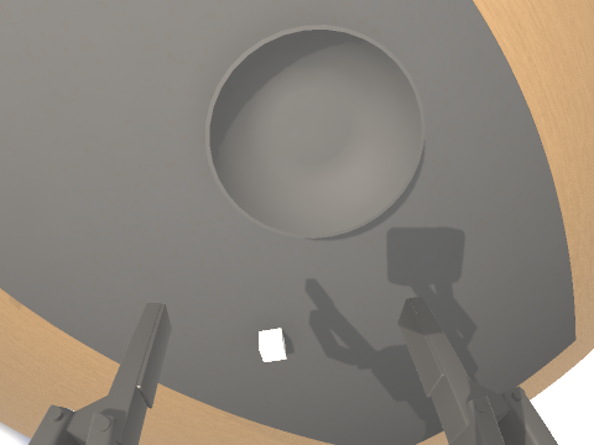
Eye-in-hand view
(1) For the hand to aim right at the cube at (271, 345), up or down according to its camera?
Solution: down
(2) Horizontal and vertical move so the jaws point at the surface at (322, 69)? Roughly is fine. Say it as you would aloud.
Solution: right by thirty-six millimetres, then up by seventy-six millimetres
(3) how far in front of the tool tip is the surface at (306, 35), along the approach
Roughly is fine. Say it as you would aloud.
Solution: one hundred thirty-four millimetres
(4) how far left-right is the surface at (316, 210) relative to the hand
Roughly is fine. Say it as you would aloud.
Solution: right by thirty-six millimetres
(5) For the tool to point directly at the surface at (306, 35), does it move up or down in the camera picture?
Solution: up
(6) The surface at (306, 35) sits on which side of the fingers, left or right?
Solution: right
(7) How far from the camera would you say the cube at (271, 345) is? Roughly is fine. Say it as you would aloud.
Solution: three hundred fifty millimetres
